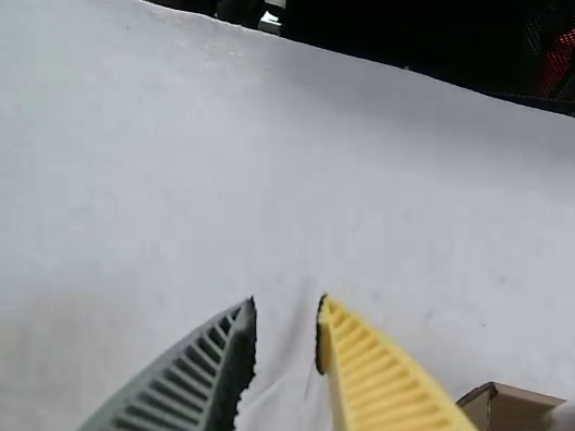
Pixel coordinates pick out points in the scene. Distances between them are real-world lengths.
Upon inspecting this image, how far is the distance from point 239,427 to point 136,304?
8.1cm

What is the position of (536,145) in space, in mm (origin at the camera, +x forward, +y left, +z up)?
(385, -196, 55)

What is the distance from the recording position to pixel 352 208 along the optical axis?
12.43 inches

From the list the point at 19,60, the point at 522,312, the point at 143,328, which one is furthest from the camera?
the point at 19,60

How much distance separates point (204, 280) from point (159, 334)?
0.038 m

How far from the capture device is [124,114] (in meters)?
0.334

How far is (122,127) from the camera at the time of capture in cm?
32.6

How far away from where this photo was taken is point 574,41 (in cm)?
47.9

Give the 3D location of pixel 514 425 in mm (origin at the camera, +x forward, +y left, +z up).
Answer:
(204, -96, -88)

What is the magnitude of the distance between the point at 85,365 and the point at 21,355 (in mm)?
29

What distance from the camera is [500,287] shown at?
0.296 metres

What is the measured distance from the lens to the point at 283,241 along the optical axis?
0.291 metres

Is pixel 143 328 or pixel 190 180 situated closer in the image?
pixel 143 328

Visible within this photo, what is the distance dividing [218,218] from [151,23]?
0.201 m

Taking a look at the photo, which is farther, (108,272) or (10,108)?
(10,108)

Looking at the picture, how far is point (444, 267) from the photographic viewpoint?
0.979 ft

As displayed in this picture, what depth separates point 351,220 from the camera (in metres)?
0.309

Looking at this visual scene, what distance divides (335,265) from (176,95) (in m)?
0.171

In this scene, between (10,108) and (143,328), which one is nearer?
(143,328)

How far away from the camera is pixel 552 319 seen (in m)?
0.288

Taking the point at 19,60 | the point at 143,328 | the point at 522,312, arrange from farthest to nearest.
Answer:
the point at 19,60 → the point at 522,312 → the point at 143,328

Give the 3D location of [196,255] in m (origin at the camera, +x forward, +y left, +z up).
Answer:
(0.276, 0.051, -0.022)

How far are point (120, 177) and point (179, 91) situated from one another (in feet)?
0.295
